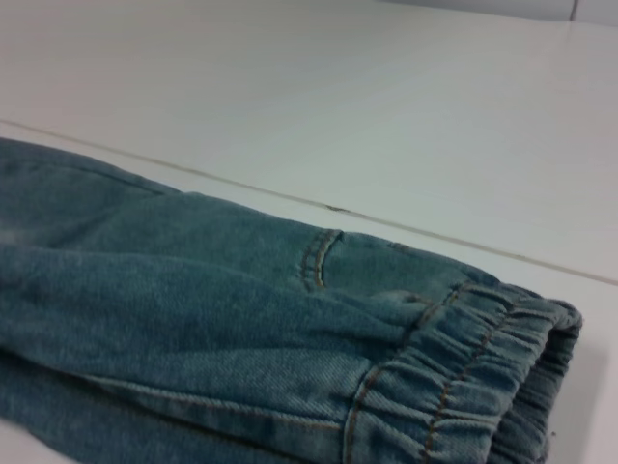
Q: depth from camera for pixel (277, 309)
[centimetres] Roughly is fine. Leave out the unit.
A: 22
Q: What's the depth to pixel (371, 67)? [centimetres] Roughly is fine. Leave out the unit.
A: 62
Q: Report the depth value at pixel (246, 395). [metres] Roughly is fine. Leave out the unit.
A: 0.20
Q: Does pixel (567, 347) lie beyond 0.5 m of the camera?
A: no
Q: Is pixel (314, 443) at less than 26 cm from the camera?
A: yes
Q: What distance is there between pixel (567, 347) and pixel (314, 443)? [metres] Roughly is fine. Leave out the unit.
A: 0.11
